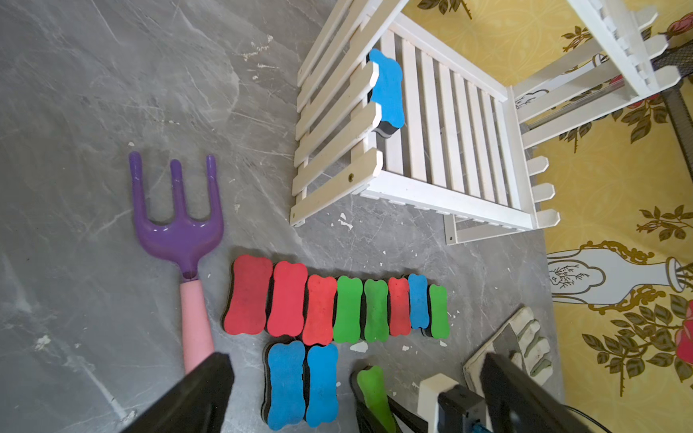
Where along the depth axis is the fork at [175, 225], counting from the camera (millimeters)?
258 mm
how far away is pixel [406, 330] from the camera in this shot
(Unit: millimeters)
358 mm
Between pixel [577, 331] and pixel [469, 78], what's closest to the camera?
Pixel [469, 78]
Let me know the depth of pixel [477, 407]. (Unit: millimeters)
210 mm
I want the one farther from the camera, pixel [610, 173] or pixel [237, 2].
Pixel [610, 173]
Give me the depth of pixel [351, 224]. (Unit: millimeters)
373 mm
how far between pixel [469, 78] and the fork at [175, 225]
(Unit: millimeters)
394 mm
